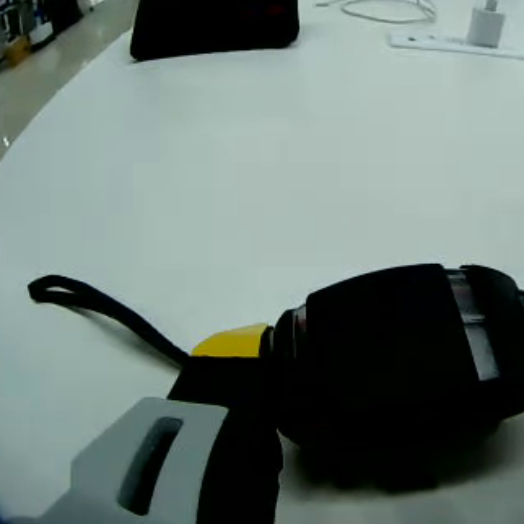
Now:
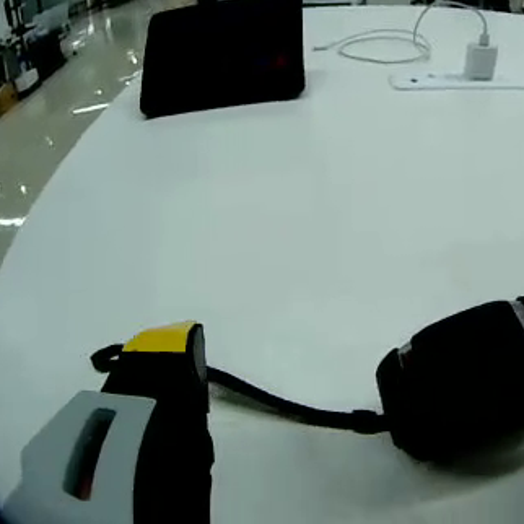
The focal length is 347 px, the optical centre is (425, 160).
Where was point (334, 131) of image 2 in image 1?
[318, 80]
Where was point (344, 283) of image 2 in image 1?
[289, 234]
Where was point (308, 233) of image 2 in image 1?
[264, 178]
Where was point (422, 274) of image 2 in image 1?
[378, 234]
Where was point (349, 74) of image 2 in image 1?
[348, 29]
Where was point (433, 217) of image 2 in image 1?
[404, 174]
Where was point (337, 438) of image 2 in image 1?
hidden
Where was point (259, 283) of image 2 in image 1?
[202, 225]
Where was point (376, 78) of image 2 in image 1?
[374, 35]
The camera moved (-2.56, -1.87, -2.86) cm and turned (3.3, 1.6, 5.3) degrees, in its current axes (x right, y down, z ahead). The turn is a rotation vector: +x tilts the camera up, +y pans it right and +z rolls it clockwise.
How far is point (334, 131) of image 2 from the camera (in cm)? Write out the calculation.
In image 1: (318, 80)
Lens distortion: too large to triangulate
Depth ≈ 35.3 cm
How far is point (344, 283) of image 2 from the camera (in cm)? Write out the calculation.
In image 1: (289, 234)
Lens distortion: too large to triangulate
Depth ≈ 20.5 cm
